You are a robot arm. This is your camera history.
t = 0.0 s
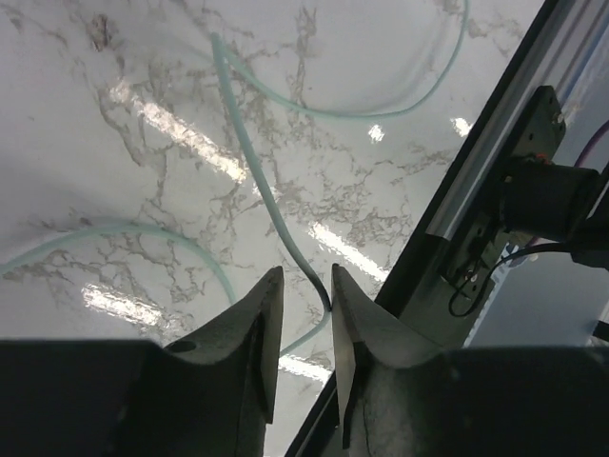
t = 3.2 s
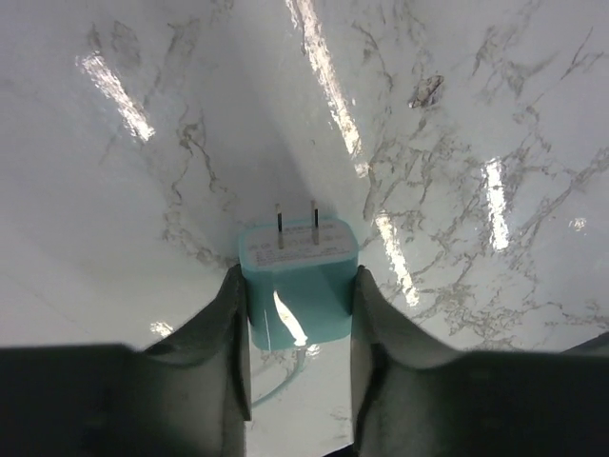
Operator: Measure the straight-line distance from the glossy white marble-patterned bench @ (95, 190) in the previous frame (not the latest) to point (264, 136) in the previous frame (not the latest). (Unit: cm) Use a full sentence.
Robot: A string stretched from the glossy white marble-patterned bench @ (95, 190) in the previous frame (not the latest) to point (264, 136) in the previous frame (not the latest) would measure 8.3 cm.
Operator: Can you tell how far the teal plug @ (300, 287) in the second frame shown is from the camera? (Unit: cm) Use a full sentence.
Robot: The estimated depth of the teal plug @ (300, 287) in the second frame shown from the camera is 13.0 cm.
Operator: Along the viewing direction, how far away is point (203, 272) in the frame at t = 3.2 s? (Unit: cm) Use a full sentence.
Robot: The distance from the camera to point (203, 272) in the frame at t = 3.2 s is 15.0 cm.
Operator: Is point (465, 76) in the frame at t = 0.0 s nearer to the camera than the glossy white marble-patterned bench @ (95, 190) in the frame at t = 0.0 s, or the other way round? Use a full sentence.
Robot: Between the glossy white marble-patterned bench @ (95, 190) in the frame at t = 0.0 s and point (465, 76) in the frame at t = 0.0 s, the one closer to the camera is the glossy white marble-patterned bench @ (95, 190) in the frame at t = 0.0 s.
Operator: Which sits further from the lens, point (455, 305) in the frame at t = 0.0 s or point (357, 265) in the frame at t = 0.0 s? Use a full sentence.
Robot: Between point (357, 265) in the frame at t = 0.0 s and point (455, 305) in the frame at t = 0.0 s, the object deeper in the scene is point (455, 305) in the frame at t = 0.0 s.
